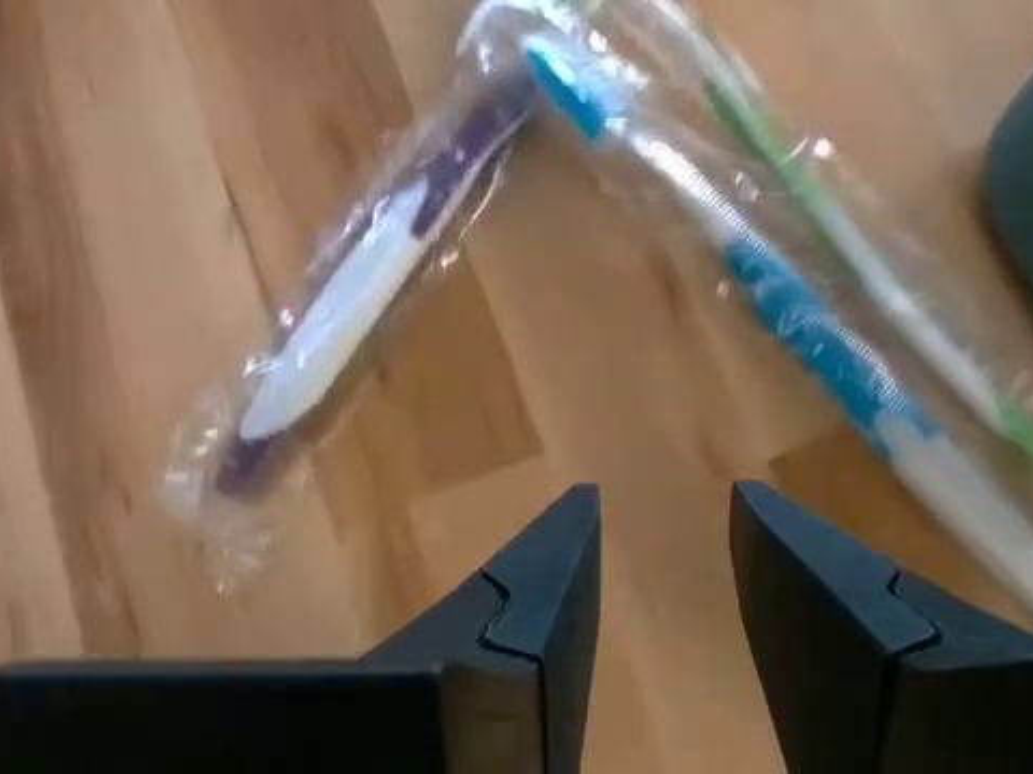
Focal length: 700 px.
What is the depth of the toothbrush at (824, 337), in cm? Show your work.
Real size ~ 1.3 cm
Opposite edges: (800, 360), (842, 321)
Size in the image = sqrt((842 - 800)**2 + (360 - 321)**2) = 57 px
Depth = focal length * real size / size in the image = 700 * 1.3 / 57 = 16.0 cm
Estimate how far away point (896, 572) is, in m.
0.074
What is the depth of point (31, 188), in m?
0.140
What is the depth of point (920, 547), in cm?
15.3
